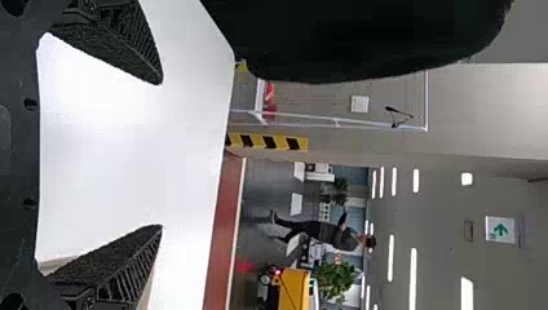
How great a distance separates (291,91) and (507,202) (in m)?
2.447

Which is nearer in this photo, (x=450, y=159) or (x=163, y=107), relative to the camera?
(x=163, y=107)

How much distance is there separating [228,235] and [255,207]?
0.928m

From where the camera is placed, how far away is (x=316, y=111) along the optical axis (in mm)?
2158

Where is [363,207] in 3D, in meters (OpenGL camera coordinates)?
(4.415, -2.636, -13.759)

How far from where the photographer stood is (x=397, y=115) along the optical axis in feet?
6.609

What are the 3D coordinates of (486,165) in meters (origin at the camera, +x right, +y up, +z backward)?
(1.603, -0.092, -2.091)

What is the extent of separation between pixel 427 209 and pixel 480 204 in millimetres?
2105

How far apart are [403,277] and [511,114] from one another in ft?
19.586

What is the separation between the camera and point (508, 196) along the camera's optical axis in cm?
274.2

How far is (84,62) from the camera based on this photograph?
0.877 feet

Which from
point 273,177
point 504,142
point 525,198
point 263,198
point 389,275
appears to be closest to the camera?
point 504,142

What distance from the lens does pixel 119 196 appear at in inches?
12.64

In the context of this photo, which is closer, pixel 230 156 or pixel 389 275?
pixel 230 156

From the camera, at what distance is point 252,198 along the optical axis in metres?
3.666

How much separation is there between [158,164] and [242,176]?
2.807 m

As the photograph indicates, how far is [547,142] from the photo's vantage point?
1769mm

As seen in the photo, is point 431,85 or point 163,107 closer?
point 163,107

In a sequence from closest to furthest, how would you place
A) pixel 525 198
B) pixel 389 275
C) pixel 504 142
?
pixel 504 142 → pixel 525 198 → pixel 389 275

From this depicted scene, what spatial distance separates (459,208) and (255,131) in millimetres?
3328

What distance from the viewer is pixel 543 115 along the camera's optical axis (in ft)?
5.910

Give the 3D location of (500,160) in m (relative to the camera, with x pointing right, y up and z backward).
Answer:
(1.556, -0.048, -1.901)

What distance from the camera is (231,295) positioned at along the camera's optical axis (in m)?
3.164
